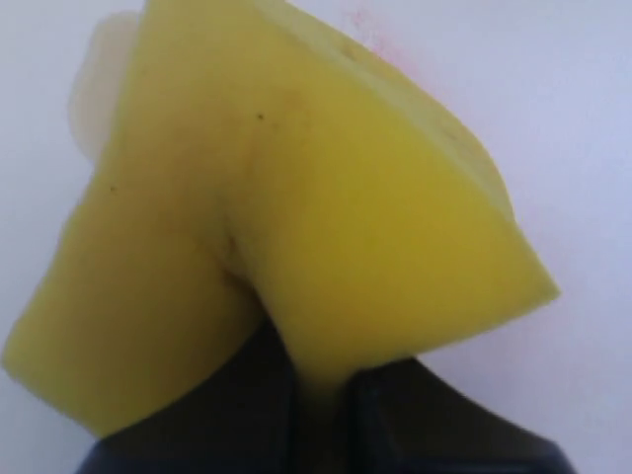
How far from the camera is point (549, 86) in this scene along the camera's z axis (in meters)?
0.161

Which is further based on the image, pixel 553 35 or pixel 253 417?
pixel 553 35

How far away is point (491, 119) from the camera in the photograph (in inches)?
6.51

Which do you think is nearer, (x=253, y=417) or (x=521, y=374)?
(x=253, y=417)

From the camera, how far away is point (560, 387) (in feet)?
0.556

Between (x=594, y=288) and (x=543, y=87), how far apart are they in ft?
0.227

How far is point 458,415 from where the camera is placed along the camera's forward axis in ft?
0.232

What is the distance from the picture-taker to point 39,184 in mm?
198

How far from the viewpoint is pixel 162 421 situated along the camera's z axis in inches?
2.64

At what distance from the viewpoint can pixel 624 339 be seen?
0.164 m

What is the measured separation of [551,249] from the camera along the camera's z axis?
0.544 feet

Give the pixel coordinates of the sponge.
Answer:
[297, 227]

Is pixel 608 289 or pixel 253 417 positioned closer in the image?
pixel 253 417

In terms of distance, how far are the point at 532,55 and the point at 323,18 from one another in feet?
0.234

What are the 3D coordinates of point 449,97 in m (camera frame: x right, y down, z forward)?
(0.046, -0.041, 0.167)

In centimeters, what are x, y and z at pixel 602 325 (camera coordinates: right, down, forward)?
(9.7, 3.6, 16.5)

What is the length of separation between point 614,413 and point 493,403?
3.9 centimetres
